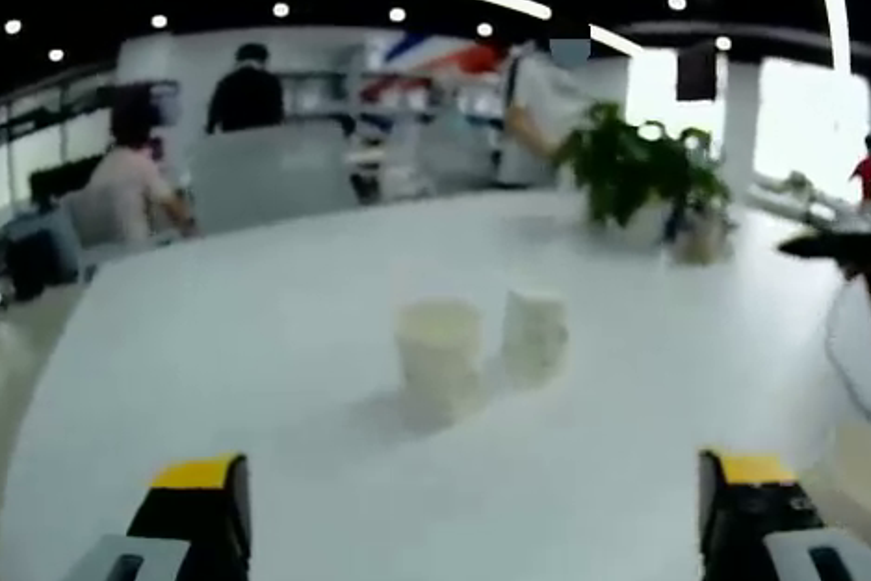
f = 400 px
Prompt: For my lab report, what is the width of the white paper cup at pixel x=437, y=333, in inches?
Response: 2.3 in

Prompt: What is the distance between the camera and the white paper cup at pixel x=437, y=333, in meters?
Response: 0.300 m

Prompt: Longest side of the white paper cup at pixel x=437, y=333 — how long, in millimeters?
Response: 101 mm

